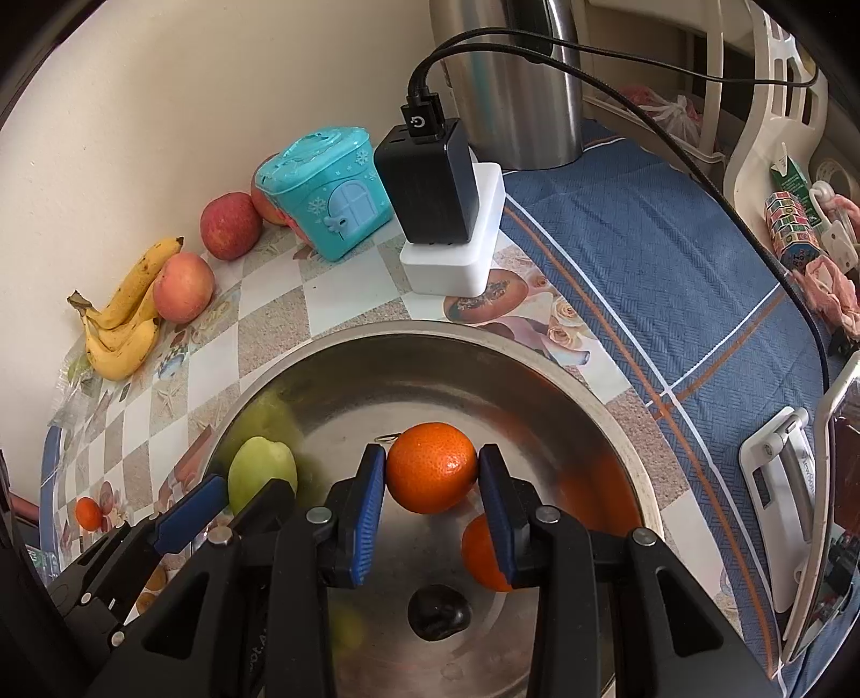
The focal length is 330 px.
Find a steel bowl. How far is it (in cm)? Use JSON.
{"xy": [356, 386], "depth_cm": 17.2}
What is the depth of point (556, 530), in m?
0.069
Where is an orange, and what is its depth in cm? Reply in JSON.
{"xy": [431, 466], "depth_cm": 10.7}
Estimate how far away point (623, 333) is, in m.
0.157
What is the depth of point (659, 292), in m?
0.161
